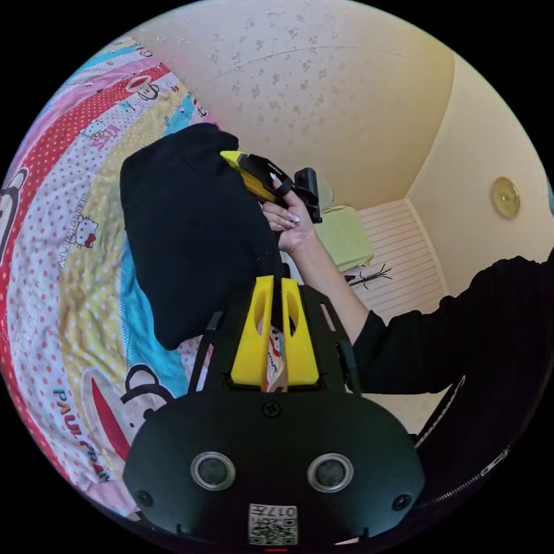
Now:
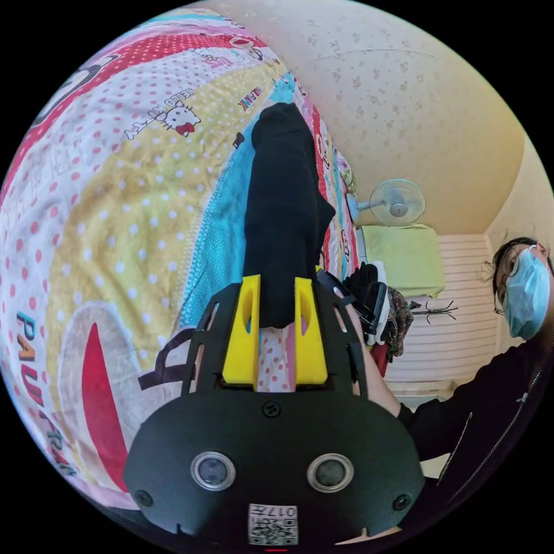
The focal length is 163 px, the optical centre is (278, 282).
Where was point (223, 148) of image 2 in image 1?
[118, 238]
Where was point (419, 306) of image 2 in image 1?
[353, 277]
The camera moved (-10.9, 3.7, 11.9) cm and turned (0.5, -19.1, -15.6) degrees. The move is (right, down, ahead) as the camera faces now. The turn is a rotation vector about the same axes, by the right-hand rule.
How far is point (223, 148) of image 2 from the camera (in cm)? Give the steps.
In image 1: (118, 238)
Lens distortion: too large to triangulate
Depth ≈ 17.0 cm
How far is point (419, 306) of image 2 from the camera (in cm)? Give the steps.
In image 1: (353, 277)
Lens distortion: too large to triangulate
Depth ≈ 168.4 cm
